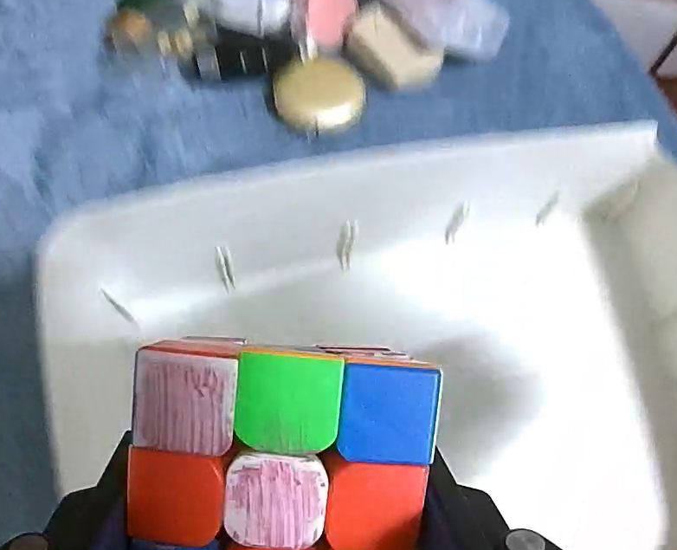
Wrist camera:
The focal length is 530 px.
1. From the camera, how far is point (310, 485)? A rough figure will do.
That's 9 centimetres.
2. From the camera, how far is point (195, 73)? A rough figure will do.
31 centimetres or so.
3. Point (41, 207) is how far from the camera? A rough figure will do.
26 centimetres.
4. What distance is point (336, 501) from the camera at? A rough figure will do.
About 9 centimetres from the camera.
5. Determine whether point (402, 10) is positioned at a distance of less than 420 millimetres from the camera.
yes
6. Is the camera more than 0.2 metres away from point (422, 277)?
yes
